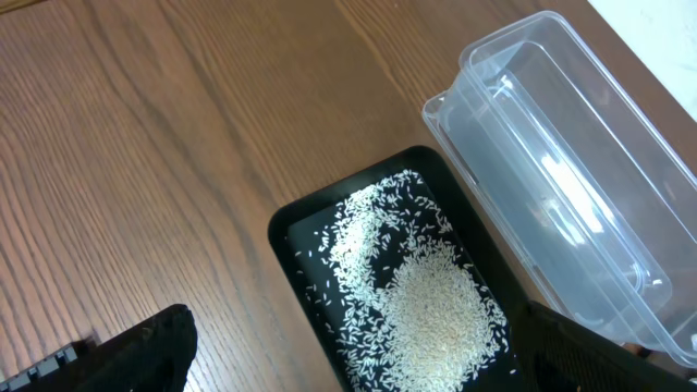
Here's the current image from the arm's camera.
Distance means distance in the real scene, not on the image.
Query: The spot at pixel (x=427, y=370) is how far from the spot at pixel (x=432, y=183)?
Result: About 7.2 inches
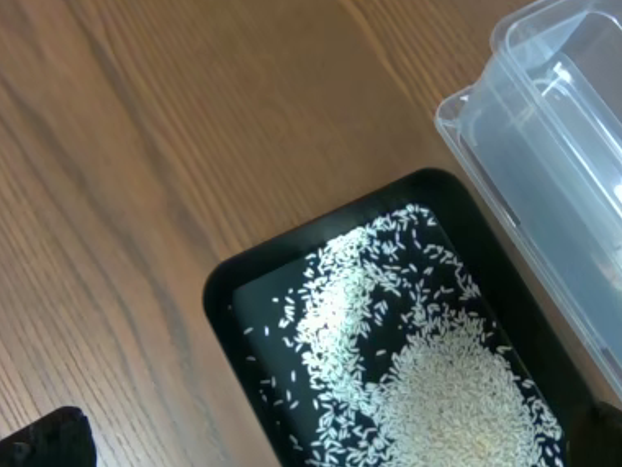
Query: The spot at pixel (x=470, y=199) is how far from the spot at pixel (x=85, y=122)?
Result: About 11.0 inches
